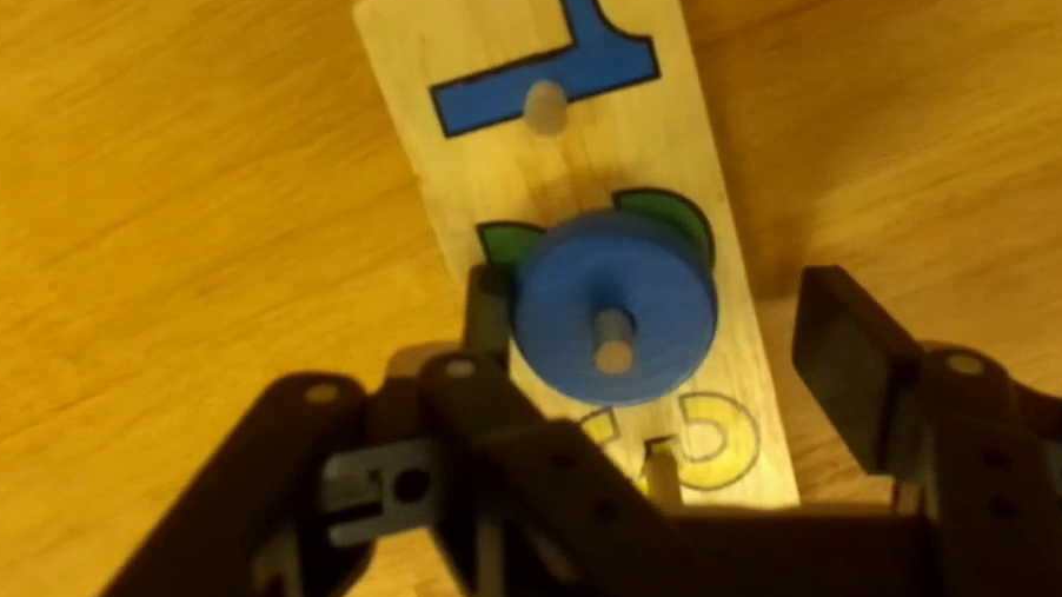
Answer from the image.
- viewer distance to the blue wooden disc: 157 mm.
